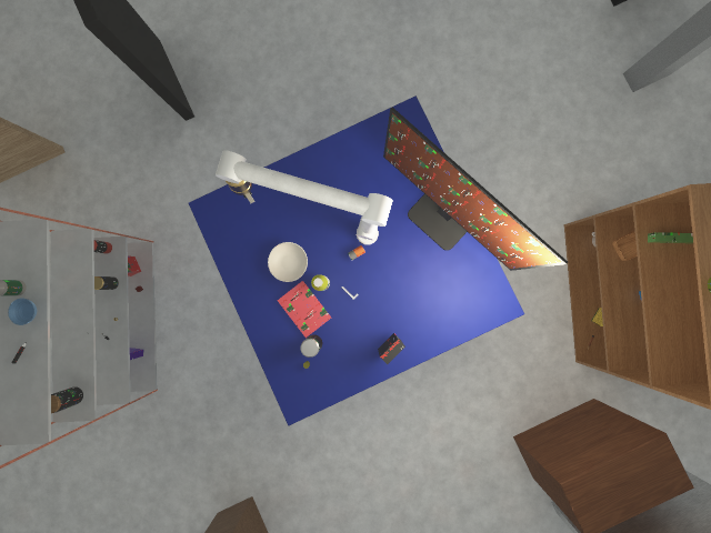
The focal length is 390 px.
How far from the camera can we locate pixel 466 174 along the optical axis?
1.01 m

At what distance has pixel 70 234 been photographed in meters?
1.76

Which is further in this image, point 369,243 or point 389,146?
point 369,243

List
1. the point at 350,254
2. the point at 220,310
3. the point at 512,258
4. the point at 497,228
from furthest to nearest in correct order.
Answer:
1. the point at 220,310
2. the point at 350,254
3. the point at 512,258
4. the point at 497,228

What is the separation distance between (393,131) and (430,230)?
0.47 meters

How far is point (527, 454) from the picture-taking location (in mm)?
2009

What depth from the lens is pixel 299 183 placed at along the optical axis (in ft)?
3.29

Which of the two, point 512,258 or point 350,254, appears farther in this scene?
point 350,254

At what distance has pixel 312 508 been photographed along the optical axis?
7.097ft

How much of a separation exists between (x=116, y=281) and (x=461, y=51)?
2308mm

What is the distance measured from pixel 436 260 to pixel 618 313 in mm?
1087

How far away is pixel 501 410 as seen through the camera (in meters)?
2.17

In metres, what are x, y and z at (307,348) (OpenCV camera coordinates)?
(-0.170, 0.287, 1.359)

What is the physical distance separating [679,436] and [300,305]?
225.1cm

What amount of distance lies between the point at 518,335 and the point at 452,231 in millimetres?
1039

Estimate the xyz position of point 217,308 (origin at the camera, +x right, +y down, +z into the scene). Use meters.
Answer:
(-0.800, 0.241, 2.237)

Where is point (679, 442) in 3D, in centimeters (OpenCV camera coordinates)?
(178.9, 97.3, 213.8)

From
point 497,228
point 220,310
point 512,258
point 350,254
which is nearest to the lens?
point 497,228

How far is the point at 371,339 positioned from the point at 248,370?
1048 millimetres

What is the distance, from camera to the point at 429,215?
1.49m

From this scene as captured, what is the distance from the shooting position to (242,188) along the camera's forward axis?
1151 mm

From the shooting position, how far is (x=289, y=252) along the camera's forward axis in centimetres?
149.8
